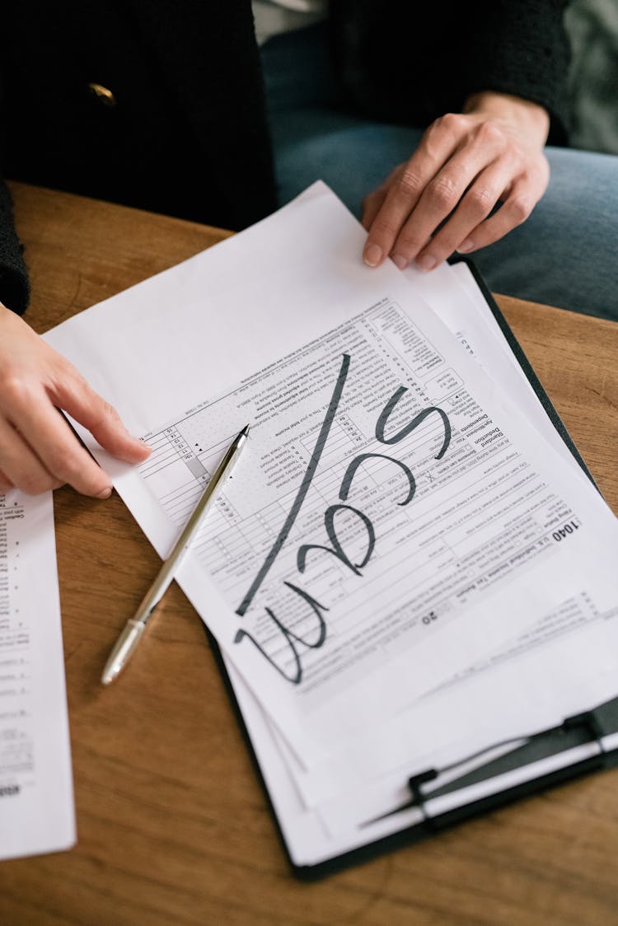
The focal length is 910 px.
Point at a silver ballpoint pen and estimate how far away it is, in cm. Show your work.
Location: (170, 567)
Endpoints: (103, 684), (247, 424)
Size in the image = √((247 - 103)² + (684 - 424)²) = 297 px
Actual size ≈ 14.2 cm
Distance from the camera = focal length × actual size / size in the image = 910 × 14.2 / 297 = 43.5 cm
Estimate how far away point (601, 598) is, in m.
0.428
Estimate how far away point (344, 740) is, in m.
0.403
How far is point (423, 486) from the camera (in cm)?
45.6
